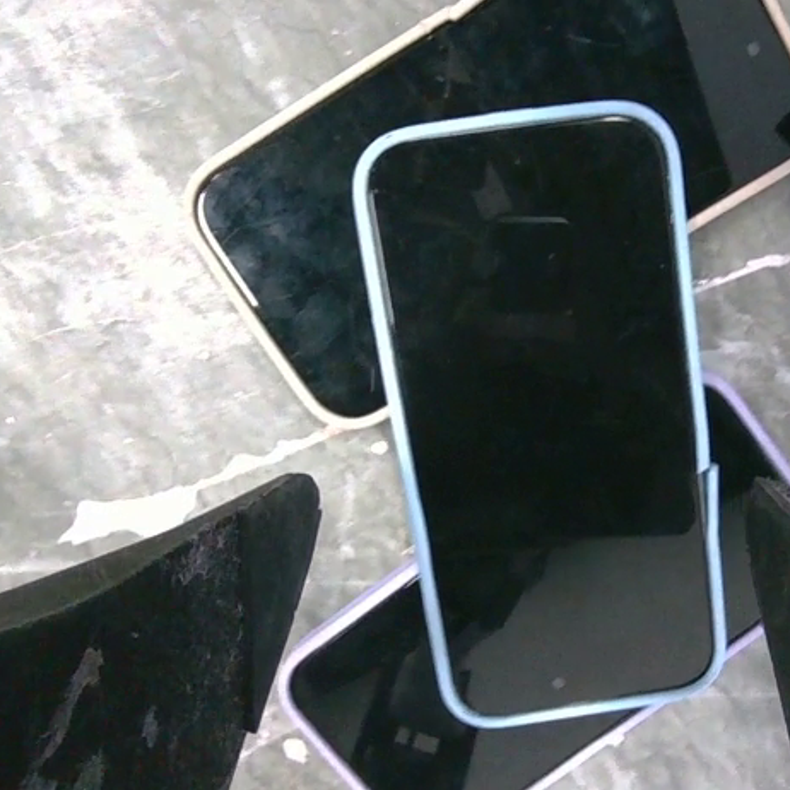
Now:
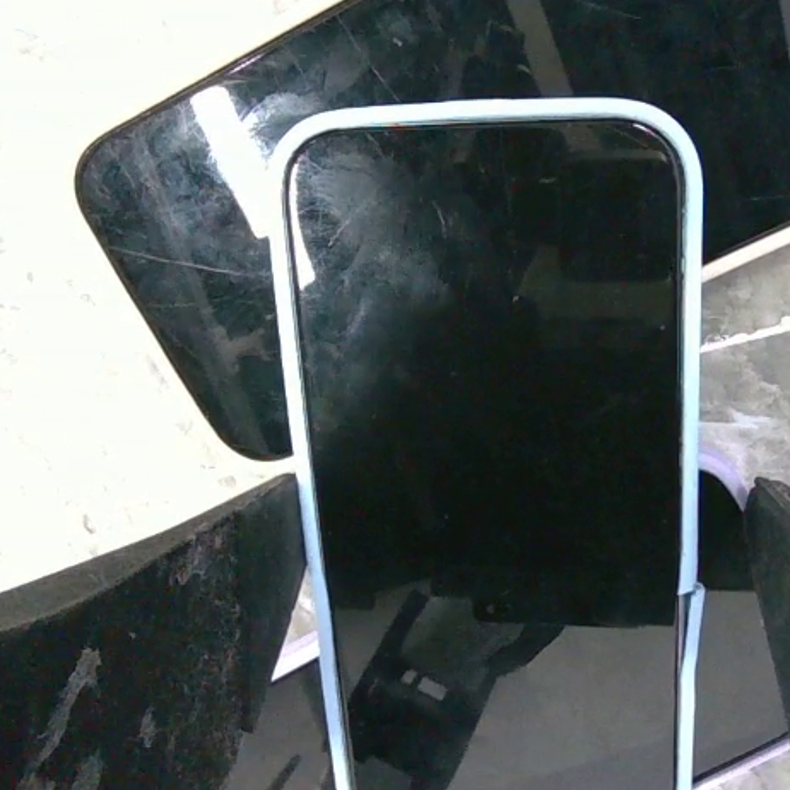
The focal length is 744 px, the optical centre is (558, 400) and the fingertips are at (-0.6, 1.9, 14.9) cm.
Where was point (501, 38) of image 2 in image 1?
[516, 70]
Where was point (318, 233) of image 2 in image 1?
[396, 223]
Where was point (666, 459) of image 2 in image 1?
[676, 368]
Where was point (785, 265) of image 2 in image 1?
[743, 221]
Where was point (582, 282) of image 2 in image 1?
[599, 240]
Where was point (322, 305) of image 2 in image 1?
[401, 277]
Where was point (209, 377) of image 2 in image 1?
[308, 352]
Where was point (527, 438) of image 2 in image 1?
[571, 366]
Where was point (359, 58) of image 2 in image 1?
[411, 94]
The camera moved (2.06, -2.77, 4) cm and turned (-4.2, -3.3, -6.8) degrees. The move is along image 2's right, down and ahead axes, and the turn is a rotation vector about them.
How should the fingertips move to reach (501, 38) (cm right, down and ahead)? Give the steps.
Match in image 1: (516, 70)
Lens distortion: small
Corrected for the turn = (516, 70) rotated by (4.2, 3.3, 6.8) degrees = (602, 2)
Parallax in x = 602 - 501 = 101 px
Pixels from centre = 602 - 558 = 44 px
Depth = (focal length · move right - pixels from centre · move ahead) / parallax = (744 · 2.06 - 44 · 4) / 101 = (1532.64 - 176) / 101 = 1356.64 / 101 = 13.4 cm
Right of the camera = (x - centre x) · depth / focal length = (501 - 558) · 13.4 / 744 = -1.0 cm
Down from the camera = (y - centre y) · depth / focal length = (38 - 400) · 13.4 / 744 = -6.5 cm
Offset = (right, down, depth) - fingertips = (-1.0, -6.5, 13.4) - (-0.6, 1.9, 14.9) = (-0.4, -8.4, -1.5) cm
Is that point where the fingertips would close? no
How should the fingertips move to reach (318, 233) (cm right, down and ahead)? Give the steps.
Match in image 1: (396, 223)
Lens distortion: small
Corrected for the turn = (396, 223) rotated by (4.2, 3.3, 6.8) degrees = (463, 151)
Parallax in x = 463 - 318 = 145 px
Pixels from centre = 463 - 558 = -95 px
Depth = (focal length · move right - pixels from centre · move ahead) / parallax = (744 · 2.06 - (-95) · 4) / 145 = (1532.64 - (-380)) / 145 = 1912.64 / 145 = 13.2 cm
Right of the camera = (x - centre x) · depth / focal length = (318 - 558) · 13.2 / 744 = -4.3 cm
Down from the camera = (y - centre y) · depth / focal length = (233 - 400) · 13.2 / 744 = -3.0 cm
Offset = (right, down, depth) - fingertips = (-4.3, -3.0, 13.2) - (-0.6, 1.9, 14.9) = (-3.7, -4.9, -1.7) cm
Is that point where the fingertips would close? no
